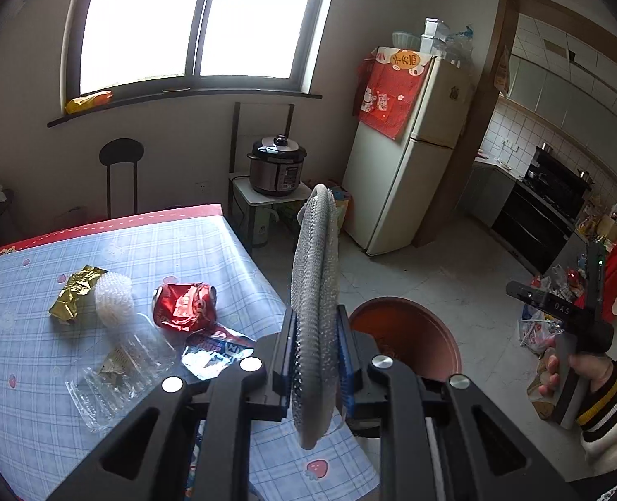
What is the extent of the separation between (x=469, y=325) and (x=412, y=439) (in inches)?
69.73

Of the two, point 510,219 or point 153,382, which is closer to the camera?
point 153,382

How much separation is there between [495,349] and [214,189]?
6.909ft

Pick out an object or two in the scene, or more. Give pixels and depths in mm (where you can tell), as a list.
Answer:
- checked blue table (45, 401)
- crushed red can (186, 306): 334 mm

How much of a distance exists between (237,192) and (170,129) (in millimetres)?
532

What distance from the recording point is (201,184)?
4.544 feet

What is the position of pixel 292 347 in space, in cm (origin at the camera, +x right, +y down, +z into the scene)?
(-0.6, 3.4, 8.6)

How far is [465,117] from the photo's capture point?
4.084ft

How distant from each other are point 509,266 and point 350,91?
232.5cm

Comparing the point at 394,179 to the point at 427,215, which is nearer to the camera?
the point at 394,179

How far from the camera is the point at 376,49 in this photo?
1.18 m

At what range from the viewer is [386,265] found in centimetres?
171.1

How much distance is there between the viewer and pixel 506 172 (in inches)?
85.34

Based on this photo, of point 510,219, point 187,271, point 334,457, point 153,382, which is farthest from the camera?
point 510,219

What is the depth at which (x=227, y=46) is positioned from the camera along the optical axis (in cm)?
102.5

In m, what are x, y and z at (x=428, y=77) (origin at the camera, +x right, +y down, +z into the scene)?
(0.614, -0.904, 0.985)

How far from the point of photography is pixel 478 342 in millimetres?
1295

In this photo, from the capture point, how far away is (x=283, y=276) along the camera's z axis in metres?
1.46
